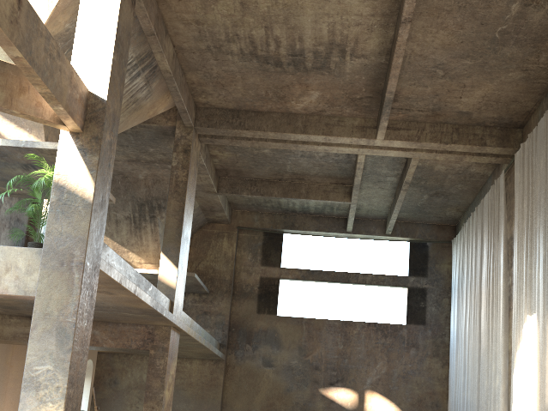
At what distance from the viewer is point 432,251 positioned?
27.4 meters

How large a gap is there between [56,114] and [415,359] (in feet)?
61.2

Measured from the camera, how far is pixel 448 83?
16.7 m

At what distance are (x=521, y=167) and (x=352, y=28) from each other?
5605 millimetres

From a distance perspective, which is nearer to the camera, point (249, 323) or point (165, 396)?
point (165, 396)

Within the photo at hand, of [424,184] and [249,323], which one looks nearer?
[424,184]

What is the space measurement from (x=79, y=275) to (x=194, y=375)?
54.1ft

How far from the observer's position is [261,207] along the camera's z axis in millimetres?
27247

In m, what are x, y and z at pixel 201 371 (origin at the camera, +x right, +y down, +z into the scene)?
(-2.53, 5.85, 26.32)

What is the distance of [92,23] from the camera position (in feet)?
38.3

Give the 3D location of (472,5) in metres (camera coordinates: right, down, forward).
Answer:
(3.58, -3.58, 13.66)

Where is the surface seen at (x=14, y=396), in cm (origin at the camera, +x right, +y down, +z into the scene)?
(-666, 492, 1947)

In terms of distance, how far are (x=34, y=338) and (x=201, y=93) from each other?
9340 mm

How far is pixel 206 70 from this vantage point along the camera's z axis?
17.2 meters

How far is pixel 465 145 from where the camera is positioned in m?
18.5

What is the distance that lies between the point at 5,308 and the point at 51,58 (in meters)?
8.61

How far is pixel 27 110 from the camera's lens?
10.7m

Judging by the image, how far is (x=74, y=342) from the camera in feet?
33.9

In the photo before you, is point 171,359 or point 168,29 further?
point 171,359

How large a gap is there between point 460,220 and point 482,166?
5497mm

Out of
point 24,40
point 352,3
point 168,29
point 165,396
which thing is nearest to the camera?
point 24,40

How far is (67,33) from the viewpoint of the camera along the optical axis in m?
13.8

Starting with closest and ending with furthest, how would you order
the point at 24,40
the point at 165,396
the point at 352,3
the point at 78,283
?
the point at 24,40 → the point at 78,283 → the point at 352,3 → the point at 165,396
